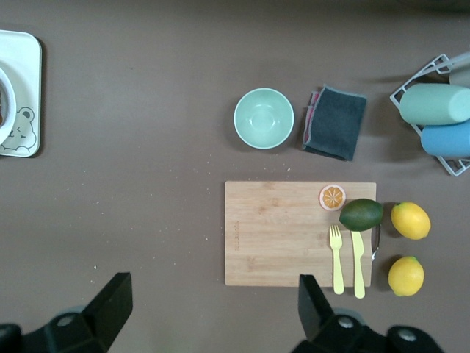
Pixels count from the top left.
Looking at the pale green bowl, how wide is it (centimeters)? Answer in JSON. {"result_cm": 12.1}
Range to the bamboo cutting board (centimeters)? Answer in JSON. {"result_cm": 62.8}
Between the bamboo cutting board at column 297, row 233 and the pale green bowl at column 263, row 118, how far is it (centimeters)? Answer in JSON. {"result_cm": 26.1}
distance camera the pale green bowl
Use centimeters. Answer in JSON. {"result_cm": 60.5}
